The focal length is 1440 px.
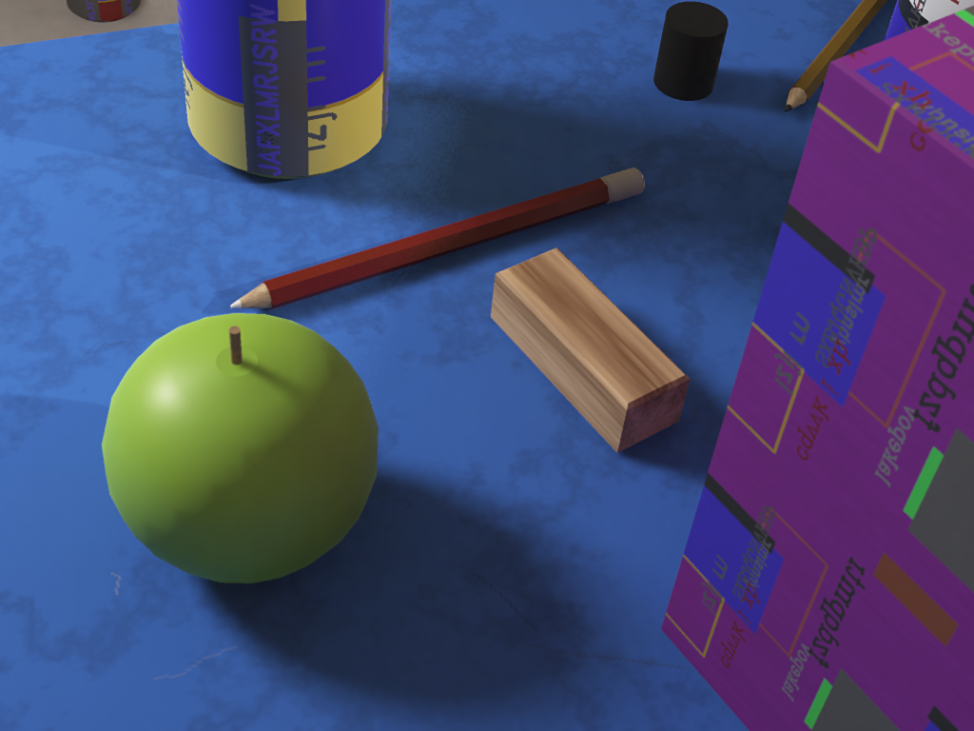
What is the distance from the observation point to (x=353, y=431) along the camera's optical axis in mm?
336

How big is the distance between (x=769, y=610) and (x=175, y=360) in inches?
5.70

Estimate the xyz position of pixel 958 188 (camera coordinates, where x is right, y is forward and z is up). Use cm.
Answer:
(7.3, 22.4, 2.7)

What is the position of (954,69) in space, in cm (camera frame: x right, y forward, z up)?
(7.7, 23.6, 4.8)

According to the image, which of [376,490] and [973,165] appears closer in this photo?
[973,165]

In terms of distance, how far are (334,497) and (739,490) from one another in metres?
0.092

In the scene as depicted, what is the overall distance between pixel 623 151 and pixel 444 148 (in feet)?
0.200

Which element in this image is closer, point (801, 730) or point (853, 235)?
point (853, 235)

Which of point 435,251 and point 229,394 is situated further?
point 435,251

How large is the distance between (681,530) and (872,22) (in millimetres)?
267

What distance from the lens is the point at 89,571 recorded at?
14.15 inches

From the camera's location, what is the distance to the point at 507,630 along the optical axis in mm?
357

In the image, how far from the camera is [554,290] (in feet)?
1.353

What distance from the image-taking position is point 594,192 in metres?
0.463

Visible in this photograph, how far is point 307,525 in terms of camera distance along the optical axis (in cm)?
33.0

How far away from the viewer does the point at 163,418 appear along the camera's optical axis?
32.3 cm

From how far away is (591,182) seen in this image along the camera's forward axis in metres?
0.465
